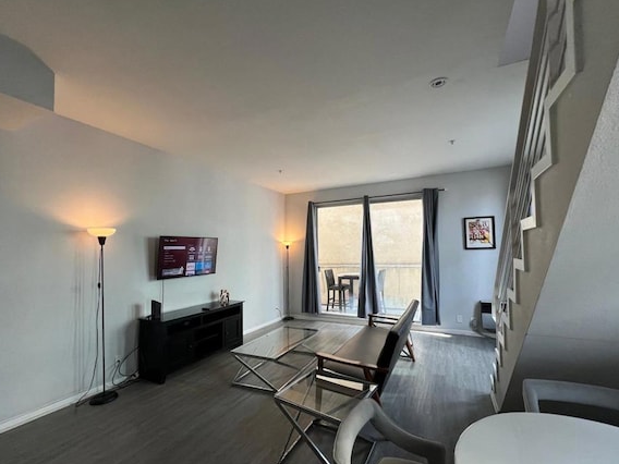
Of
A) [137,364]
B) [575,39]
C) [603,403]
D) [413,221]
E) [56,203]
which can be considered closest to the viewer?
[575,39]

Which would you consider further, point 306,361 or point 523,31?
point 306,361

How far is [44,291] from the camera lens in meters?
2.52

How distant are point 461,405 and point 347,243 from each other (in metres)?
3.87

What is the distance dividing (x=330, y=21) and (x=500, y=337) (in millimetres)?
2497

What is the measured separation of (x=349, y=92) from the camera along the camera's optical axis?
2318 mm

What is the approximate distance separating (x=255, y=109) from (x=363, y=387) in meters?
2.47

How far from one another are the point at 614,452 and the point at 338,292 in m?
5.25

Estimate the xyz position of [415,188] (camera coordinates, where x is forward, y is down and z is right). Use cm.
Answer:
(498, -74, 186)

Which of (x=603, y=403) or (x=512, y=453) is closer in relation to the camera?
(x=512, y=453)

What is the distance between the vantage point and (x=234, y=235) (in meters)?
4.72

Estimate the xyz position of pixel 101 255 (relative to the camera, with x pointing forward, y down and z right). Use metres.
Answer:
(2.89, 0.24, -2.08)

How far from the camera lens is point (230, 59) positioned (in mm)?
1933

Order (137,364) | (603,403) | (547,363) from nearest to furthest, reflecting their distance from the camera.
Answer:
(603,403)
(547,363)
(137,364)

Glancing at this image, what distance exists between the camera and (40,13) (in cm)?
158

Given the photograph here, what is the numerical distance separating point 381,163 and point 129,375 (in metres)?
4.10

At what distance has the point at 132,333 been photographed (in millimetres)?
3172

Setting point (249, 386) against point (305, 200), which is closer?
point (249, 386)

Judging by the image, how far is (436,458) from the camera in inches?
46.6

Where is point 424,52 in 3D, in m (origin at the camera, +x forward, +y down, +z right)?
(1.88, -1.16, 0.75)

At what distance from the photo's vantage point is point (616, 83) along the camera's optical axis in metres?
0.68

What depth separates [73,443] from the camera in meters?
2.06

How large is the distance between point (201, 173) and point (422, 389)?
384 cm
